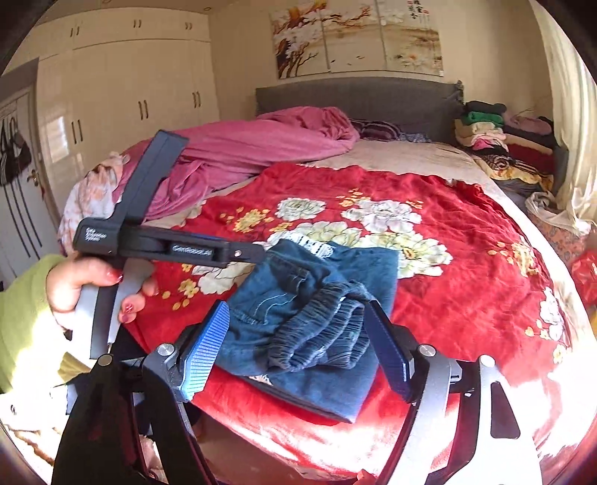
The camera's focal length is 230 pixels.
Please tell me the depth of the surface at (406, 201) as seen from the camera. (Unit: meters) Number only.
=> 0.509
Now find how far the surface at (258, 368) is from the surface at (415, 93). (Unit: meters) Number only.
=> 2.294
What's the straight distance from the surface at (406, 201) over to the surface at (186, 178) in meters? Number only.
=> 0.688
